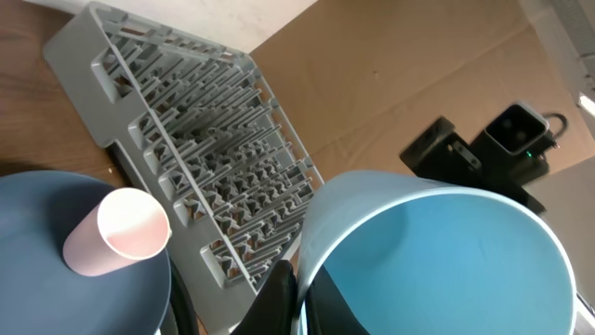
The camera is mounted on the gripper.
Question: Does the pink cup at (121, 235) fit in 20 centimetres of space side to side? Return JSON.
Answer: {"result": true}

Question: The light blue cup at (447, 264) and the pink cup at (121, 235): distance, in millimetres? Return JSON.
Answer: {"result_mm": 284}

